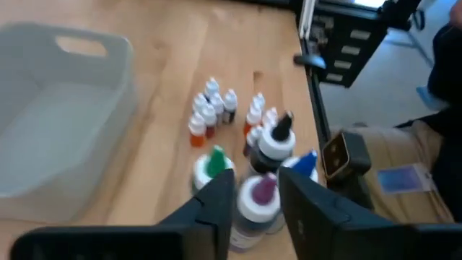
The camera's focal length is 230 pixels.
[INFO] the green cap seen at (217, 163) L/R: Left
